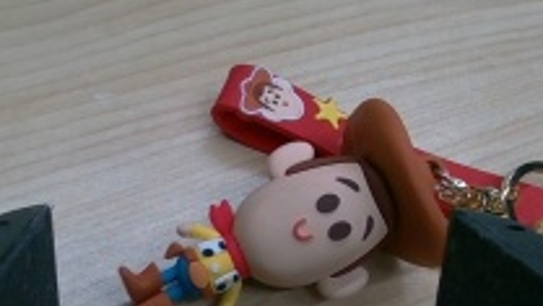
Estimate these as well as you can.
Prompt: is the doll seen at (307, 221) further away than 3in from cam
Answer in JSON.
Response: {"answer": true}

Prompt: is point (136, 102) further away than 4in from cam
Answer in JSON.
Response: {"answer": true}

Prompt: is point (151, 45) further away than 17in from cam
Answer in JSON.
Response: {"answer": false}

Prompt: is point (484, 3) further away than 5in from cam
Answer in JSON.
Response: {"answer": true}

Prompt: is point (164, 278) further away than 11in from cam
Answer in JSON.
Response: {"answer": false}

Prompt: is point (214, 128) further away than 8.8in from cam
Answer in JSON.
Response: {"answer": false}

